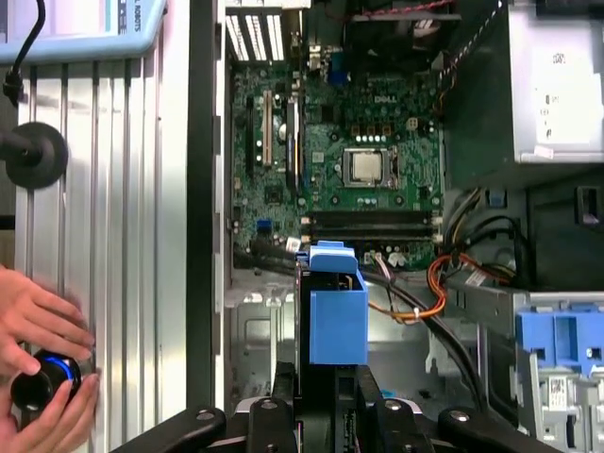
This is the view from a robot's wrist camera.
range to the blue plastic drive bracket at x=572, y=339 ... 28cm
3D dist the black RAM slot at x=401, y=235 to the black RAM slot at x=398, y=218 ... 2cm
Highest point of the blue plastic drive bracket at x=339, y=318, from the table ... 32cm
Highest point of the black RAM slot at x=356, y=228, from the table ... 2cm
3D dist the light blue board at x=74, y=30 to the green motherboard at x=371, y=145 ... 37cm
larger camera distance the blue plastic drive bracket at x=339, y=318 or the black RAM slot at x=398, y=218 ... the black RAM slot
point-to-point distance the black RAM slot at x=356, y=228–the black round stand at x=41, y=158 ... 39cm
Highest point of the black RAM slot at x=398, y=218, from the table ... 2cm
